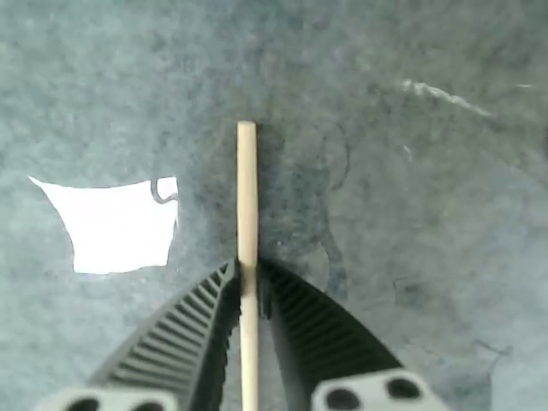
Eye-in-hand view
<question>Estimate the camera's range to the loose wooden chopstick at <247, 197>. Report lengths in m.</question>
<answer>0.124 m.</answer>
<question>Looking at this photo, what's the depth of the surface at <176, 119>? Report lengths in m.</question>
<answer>0.117 m.</answer>
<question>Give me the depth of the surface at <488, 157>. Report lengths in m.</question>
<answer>0.126 m.</answer>
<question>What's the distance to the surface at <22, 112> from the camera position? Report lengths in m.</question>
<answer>0.113 m.</answer>
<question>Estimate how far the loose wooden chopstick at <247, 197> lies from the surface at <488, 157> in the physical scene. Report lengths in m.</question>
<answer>0.079 m.</answer>
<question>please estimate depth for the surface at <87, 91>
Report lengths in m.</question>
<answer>0.112 m.</answer>
